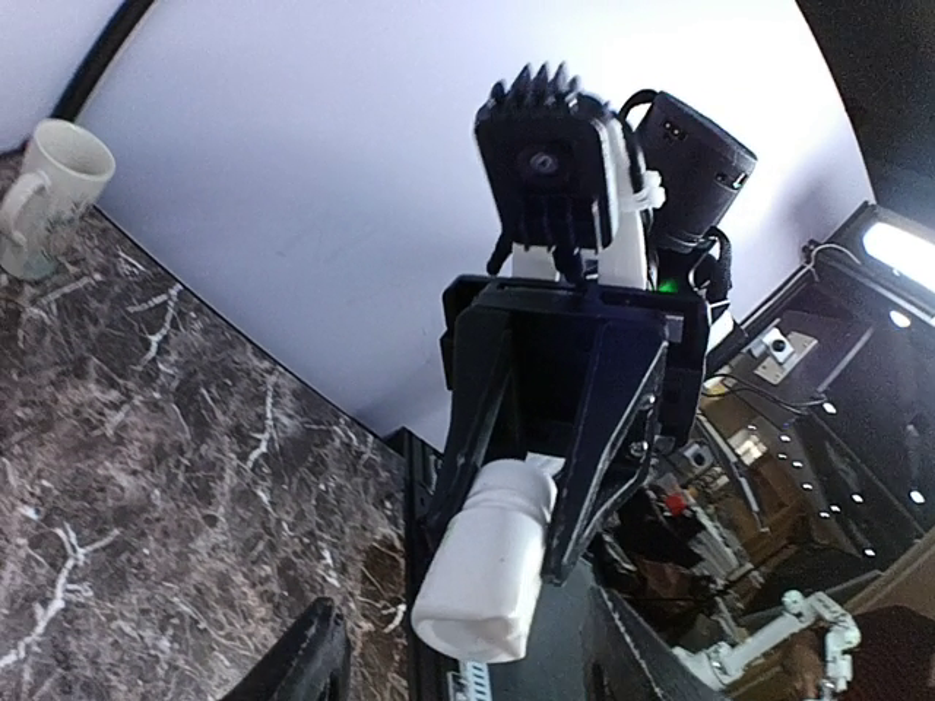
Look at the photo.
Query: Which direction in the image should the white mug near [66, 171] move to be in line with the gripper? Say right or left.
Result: Right.
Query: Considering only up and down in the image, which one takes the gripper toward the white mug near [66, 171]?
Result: Up.
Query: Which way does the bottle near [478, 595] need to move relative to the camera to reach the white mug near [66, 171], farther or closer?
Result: Farther.
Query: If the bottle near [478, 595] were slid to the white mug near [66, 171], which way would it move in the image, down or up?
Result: Up.
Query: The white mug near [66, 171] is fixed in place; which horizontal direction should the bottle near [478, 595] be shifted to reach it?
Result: Left.
